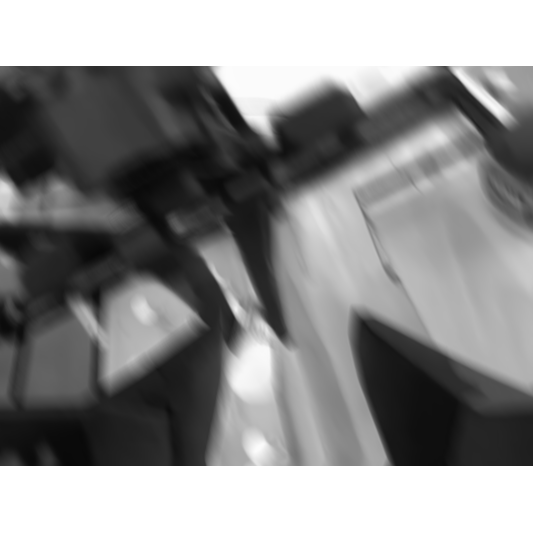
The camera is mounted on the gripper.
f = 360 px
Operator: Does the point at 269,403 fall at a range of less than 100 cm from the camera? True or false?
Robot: True
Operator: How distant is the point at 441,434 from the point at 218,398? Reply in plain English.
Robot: The real-world distance between the point at 218,398 and the point at 441,434 is approximately 5.2 cm.
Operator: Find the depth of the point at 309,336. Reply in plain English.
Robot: Along the camera's viewing axis, the point at 309,336 is 50.1 cm out.
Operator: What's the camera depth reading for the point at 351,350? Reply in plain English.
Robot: Looking through the camera, the point at 351,350 is about 46.9 cm away.
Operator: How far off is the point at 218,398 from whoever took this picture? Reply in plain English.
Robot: In camera coordinates, the point at 218,398 has a depth of 9.2 cm.
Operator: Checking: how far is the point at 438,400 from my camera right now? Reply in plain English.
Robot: From the lens, the point at 438,400 is about 6.4 cm away.
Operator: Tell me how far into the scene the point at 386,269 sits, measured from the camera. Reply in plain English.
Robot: Relative to the camera, the point at 386,269 sits at a depth of 49.4 cm.
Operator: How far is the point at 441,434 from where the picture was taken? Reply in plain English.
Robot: The distance from the camera to the point at 441,434 is 6.4 cm.
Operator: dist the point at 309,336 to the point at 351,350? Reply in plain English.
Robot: The point at 309,336 and the point at 351,350 are 6.1 cm apart.
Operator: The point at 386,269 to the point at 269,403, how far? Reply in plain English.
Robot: The distance separating the point at 386,269 and the point at 269,403 is roughly 24.3 cm.
